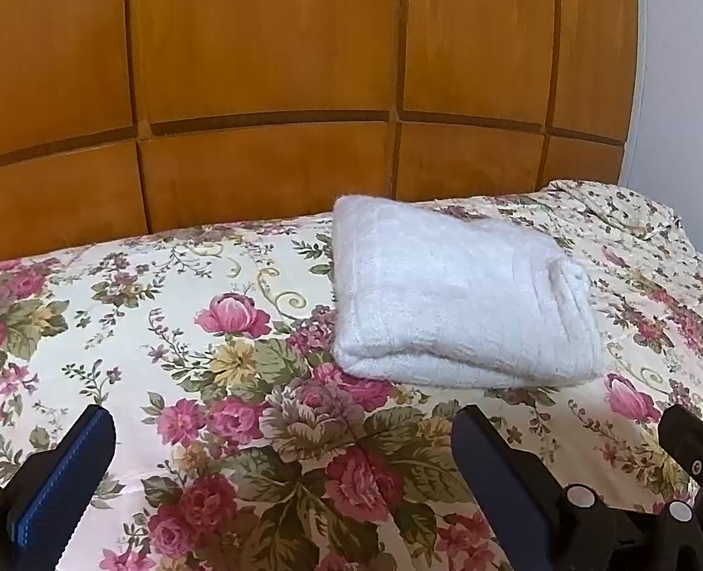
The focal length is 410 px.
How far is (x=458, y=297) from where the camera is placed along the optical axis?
29.9cm

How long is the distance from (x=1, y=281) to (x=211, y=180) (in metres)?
0.32

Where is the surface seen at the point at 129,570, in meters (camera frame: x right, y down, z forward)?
(-0.108, 0.149, 0.151)

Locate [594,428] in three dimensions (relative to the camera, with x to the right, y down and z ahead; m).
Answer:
(0.193, 0.106, 0.265)

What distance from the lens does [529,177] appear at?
31.50 inches

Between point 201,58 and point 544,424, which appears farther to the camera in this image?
point 201,58

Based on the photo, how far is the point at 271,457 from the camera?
23.1cm

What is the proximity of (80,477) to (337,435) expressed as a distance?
19.4 cm

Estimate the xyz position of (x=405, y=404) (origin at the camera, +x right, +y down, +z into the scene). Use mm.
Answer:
(39, 82, 279)

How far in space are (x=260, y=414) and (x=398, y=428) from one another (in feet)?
0.30

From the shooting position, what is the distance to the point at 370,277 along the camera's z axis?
0.30 m

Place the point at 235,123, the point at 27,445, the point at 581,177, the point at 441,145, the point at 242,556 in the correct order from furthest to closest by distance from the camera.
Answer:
1. the point at 581,177
2. the point at 441,145
3. the point at 235,123
4. the point at 27,445
5. the point at 242,556

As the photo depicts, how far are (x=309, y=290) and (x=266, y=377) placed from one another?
0.12 m

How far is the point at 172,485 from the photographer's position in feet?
0.67

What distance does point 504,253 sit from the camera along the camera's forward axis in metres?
0.38

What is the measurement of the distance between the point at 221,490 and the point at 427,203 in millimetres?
535

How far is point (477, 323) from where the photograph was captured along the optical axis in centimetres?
27.6

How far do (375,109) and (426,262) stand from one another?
37.0 centimetres

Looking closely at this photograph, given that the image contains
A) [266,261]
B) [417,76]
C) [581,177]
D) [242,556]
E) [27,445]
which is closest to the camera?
[242,556]

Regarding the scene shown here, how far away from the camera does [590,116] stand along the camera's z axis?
0.79 metres

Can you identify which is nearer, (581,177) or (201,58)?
(201,58)

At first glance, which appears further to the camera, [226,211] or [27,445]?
[226,211]

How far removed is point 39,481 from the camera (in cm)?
5.9
